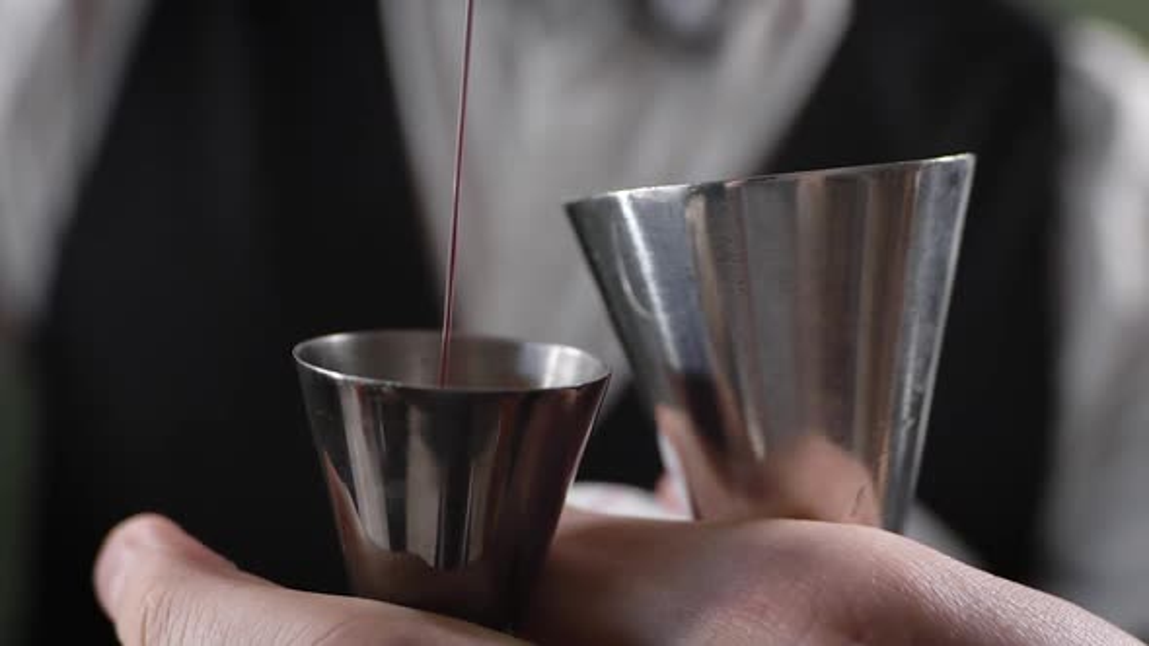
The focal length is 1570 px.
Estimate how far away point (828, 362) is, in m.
0.202
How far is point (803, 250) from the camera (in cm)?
19.5
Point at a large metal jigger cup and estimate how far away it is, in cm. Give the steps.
Location: (785, 327)
Edges: (715, 183), (883, 526)
Span in pixels = √((883 - 715)² + (526 - 183)²) = 382 px
True span ≈ 4.9 cm
Distance = focal length × true span / span in pixels = 1570 × 4.9 / 382 = 20.1 cm
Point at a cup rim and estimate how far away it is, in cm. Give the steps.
Location: (774, 179)
Edges: (563, 203), (976, 156)
Span in pixels = √((976 - 563)² + (203 - 156)²) = 416 px
True span ≈ 5.1 cm
Distance = focal length × true span / span in pixels = 1570 × 5.1 / 416 = 19.2 cm
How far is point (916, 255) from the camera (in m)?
0.200
